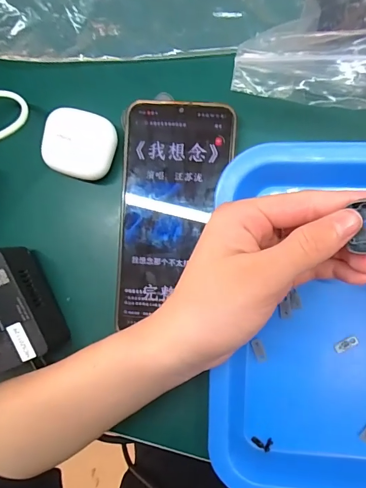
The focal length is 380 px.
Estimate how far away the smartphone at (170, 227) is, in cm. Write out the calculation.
Opposite edges: (155, 101), (143, 319)
Actual span across the line of sight ≈ 15.0 cm
Apparent span = √((155 - 143)² + (319 - 101)²) = 218 px
Distance from the camera = focal length · actual span / apparent span = 380 · 15.0 / 218 = 26.1 cm
